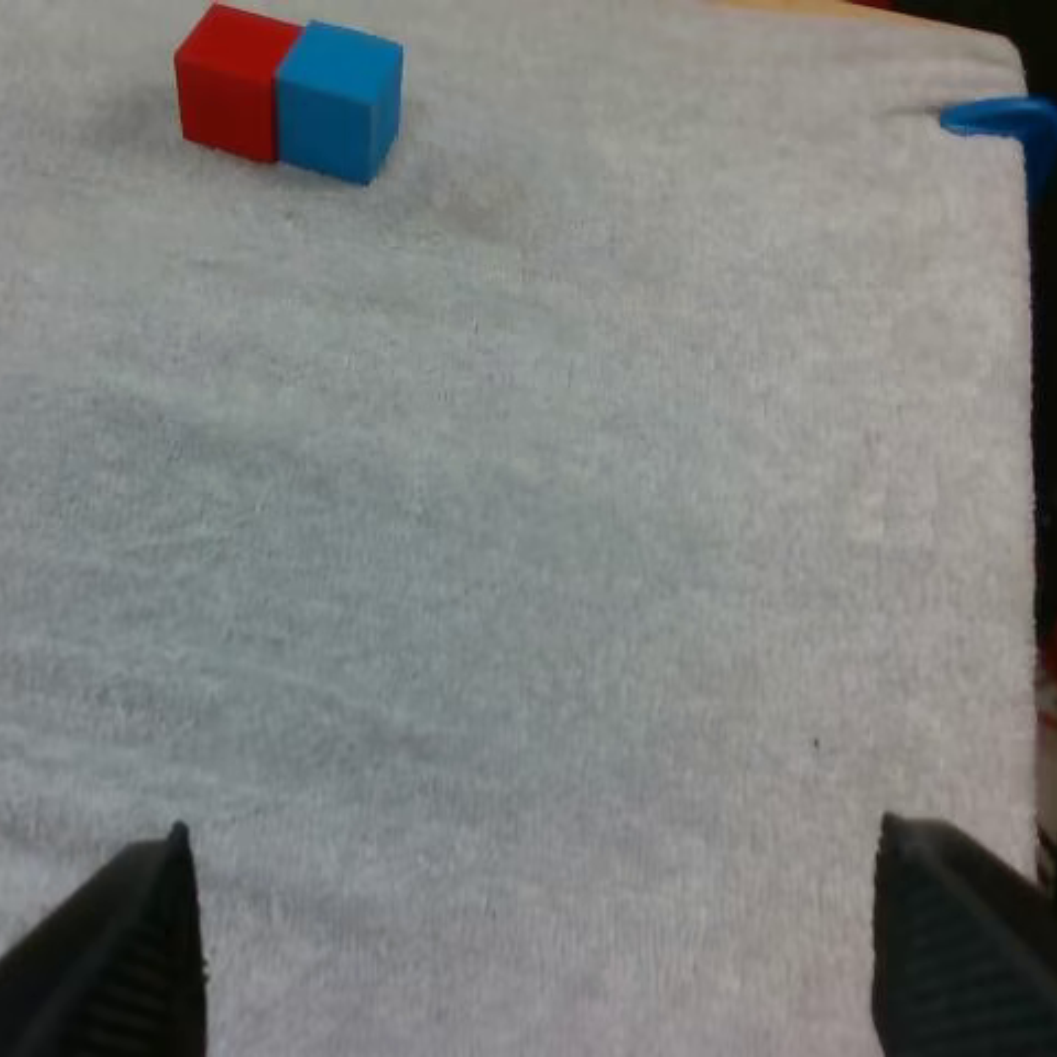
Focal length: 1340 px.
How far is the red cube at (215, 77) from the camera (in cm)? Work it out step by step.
True span ≈ 4.1 cm
Edge pixels: (174, 70), (273, 89)
Span in pixels = √((273 − 174)² + (89 − 70)²) = 101 px
Distance from the camera = focal length × true span ÷ span in pixels = 1340 × 4.1 ÷ 101 = 54.4 cm
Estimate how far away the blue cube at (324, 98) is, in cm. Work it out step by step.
True span ≈ 5.2 cm
Edge pixels: (275, 86), (397, 116)
Span in pixels = √((397 − 275)² + (116 − 86)²) = 126 px
Distance from the camera = focal length × true span ÷ span in pixels = 1340 × 5.2 ÷ 126 = 55.3 cm
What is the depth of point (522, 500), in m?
0.469
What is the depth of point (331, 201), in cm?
54.5
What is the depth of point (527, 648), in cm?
43.6
